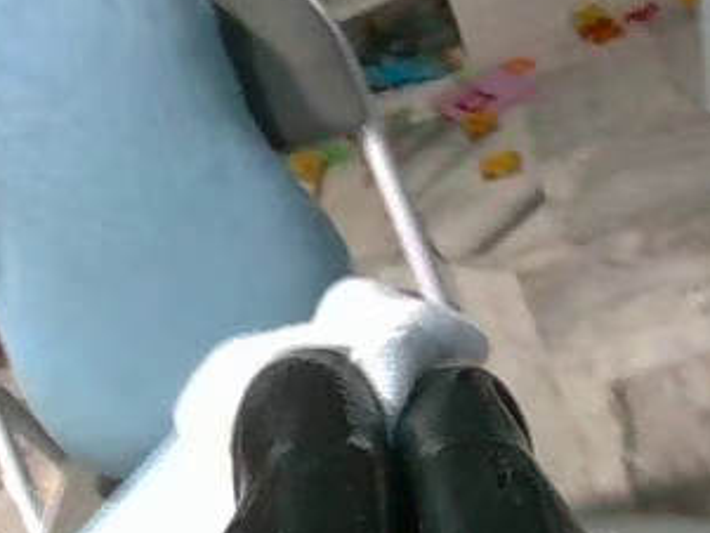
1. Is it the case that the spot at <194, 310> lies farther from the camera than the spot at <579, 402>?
No
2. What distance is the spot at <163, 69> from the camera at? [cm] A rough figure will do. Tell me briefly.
77 cm, roughly.
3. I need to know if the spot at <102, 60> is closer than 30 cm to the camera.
No
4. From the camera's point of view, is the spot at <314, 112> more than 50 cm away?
Yes
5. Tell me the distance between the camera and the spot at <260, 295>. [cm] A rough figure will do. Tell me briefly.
77 cm, roughly.
